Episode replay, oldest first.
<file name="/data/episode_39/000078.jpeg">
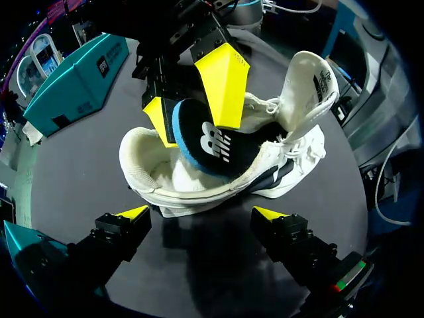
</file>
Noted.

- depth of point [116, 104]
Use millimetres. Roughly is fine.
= 260
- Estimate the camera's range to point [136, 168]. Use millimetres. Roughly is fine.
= 87
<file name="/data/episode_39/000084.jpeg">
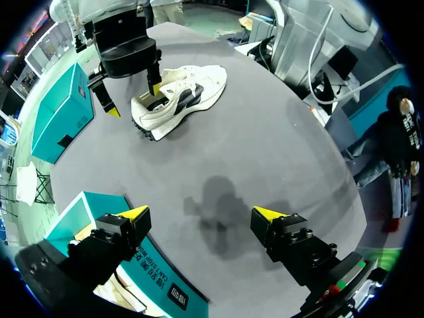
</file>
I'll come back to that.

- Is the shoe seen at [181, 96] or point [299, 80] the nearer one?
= shoe seen at [181, 96]
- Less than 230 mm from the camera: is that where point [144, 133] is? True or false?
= false
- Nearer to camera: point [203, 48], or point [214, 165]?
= point [214, 165]
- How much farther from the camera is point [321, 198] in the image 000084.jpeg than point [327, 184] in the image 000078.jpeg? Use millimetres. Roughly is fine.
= 103
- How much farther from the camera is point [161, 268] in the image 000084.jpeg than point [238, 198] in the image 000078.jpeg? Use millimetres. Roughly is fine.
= 29
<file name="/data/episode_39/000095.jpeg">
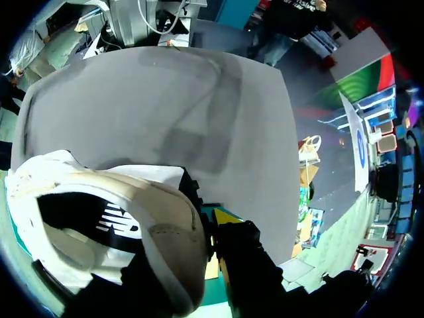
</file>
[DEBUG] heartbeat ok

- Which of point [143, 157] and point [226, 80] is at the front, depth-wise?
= point [143, 157]
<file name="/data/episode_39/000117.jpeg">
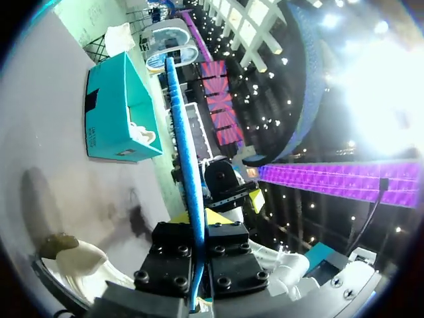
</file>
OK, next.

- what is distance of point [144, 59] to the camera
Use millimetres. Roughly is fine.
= 3875
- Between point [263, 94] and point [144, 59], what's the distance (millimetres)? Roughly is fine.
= 4965
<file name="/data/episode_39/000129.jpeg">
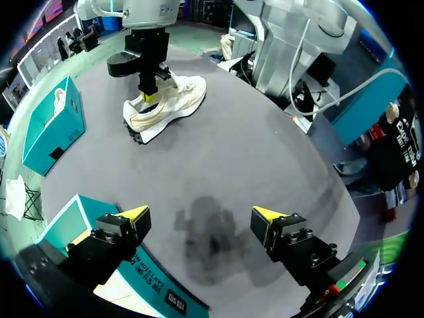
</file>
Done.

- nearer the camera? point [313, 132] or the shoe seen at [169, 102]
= shoe seen at [169, 102]
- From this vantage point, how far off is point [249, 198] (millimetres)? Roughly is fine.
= 323
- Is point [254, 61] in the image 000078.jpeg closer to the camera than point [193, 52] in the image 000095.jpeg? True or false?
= true
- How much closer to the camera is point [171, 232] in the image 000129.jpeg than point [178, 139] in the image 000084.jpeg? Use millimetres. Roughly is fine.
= 63
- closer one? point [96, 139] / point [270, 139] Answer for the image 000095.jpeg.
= point [96, 139]
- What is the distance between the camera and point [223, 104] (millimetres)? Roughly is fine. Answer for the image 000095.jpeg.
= 465
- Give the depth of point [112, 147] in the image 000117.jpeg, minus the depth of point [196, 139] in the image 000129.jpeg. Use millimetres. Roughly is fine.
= -96
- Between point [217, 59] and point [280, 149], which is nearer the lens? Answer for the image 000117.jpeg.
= point [280, 149]
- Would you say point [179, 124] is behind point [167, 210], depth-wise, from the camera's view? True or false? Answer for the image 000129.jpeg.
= true
